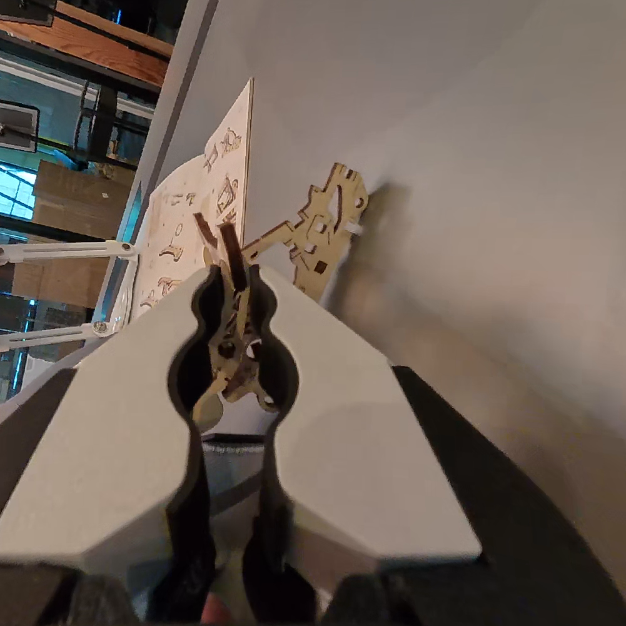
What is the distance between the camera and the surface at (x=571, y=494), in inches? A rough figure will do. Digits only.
4

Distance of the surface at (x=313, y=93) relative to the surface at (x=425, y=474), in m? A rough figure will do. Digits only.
0.21

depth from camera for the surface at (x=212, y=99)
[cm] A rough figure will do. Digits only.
41

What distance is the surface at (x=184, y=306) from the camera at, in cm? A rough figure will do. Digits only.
11

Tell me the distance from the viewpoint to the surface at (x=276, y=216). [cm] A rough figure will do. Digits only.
25

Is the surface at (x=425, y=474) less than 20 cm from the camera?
Yes.

